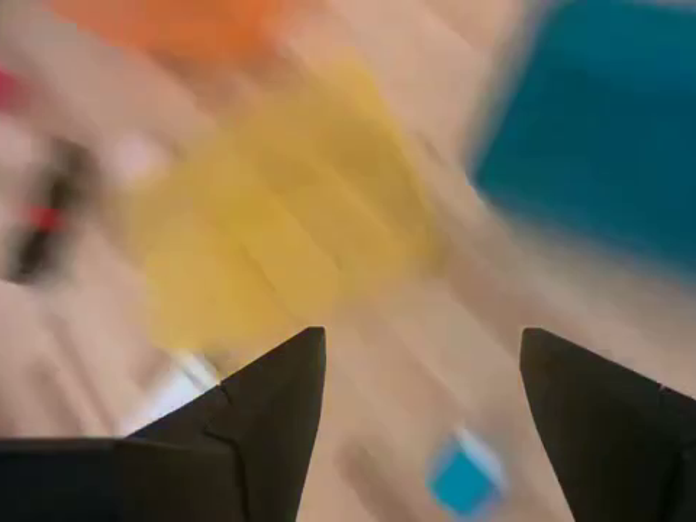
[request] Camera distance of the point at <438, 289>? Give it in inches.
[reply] 11.7 inches
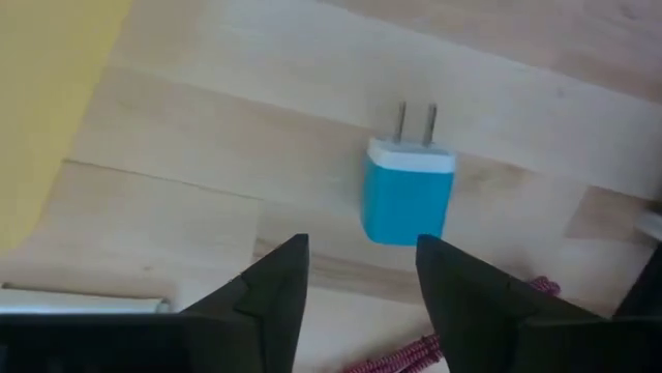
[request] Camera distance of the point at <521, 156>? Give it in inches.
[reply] 6.4 inches
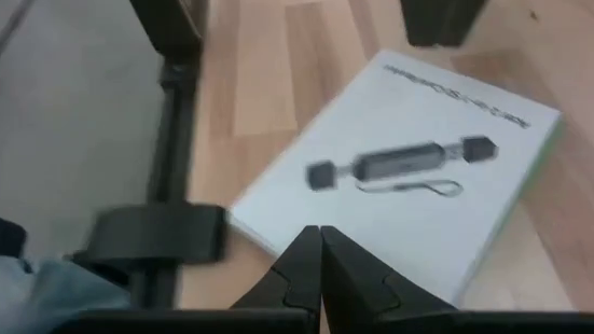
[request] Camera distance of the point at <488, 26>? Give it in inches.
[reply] 8.2 inches
